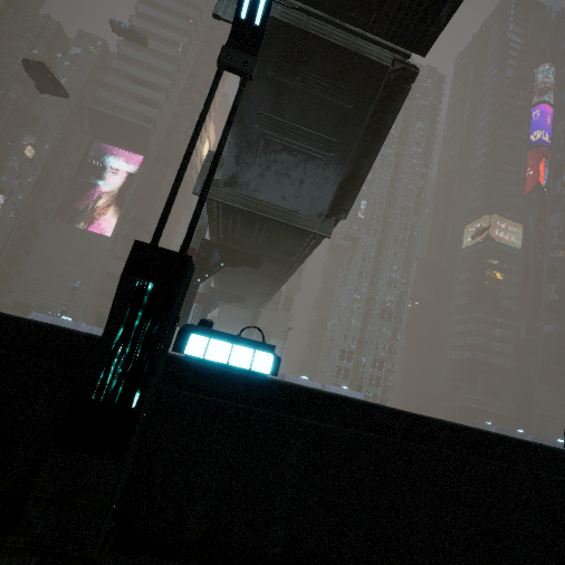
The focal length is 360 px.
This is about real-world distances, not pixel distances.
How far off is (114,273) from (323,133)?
54028mm

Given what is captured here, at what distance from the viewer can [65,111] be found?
60.7 m

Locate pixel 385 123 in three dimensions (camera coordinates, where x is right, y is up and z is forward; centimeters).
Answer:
(347, 531, 1162)

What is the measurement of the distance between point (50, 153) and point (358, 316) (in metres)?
57.0

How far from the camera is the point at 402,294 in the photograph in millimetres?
67425

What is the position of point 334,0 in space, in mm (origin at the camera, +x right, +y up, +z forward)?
(1448, 7747, 9649)

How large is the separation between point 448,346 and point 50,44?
93303mm

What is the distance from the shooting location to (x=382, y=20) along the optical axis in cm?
824

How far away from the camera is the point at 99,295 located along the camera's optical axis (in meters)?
57.8

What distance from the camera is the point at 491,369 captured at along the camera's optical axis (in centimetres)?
6665

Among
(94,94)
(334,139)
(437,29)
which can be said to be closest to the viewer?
(437,29)

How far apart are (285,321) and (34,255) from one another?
4136cm

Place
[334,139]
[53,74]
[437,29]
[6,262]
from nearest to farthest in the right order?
[437,29], [334,139], [53,74], [6,262]

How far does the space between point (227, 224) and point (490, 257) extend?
71601 mm

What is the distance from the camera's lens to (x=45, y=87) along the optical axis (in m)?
31.6

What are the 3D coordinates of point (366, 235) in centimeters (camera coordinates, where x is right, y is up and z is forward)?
(1618, 905, 6673)

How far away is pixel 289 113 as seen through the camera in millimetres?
11683

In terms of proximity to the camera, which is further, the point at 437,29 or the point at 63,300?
the point at 63,300

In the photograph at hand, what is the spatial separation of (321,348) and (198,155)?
4799 centimetres

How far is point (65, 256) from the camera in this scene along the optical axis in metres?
54.8

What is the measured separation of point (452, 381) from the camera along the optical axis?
233ft

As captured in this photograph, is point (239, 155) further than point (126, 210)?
No

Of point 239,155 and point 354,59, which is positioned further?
point 239,155
